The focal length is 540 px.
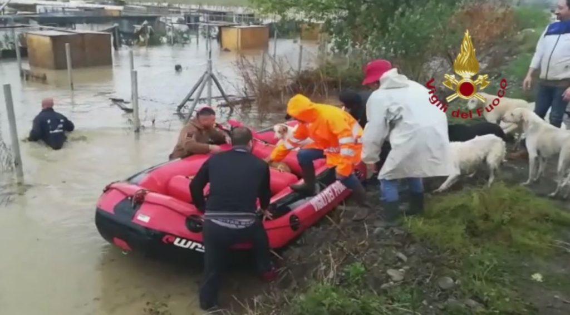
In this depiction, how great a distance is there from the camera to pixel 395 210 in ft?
15.8

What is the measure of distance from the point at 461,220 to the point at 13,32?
55.7ft

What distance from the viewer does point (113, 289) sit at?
16.4 ft

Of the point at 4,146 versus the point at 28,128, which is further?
the point at 28,128

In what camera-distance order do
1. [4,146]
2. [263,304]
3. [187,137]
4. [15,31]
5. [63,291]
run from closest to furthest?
[263,304]
[63,291]
[187,137]
[4,146]
[15,31]

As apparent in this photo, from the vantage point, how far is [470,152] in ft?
18.4

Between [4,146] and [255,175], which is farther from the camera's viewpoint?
[4,146]

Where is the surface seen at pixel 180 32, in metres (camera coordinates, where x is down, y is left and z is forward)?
(-6.57, 5.46, 28.38)

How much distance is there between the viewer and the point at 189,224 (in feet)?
15.9

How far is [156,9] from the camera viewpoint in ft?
113

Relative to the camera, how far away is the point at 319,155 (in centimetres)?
543

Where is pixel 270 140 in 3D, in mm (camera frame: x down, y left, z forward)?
(-221, 185, 7059)

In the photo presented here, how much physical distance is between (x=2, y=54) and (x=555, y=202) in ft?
65.5

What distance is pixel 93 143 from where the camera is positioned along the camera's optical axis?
381 inches

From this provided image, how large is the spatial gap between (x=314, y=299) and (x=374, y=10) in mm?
8886

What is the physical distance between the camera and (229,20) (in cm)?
3303

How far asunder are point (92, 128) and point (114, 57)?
449 inches

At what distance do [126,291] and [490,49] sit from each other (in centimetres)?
1285

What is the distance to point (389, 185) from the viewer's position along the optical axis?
4797mm

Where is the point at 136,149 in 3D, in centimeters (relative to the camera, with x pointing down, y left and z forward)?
(-14, 259, 948)

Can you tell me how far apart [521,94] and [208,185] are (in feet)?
20.6

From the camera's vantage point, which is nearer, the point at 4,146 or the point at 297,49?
the point at 4,146

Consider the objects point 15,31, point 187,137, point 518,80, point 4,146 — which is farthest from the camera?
point 15,31
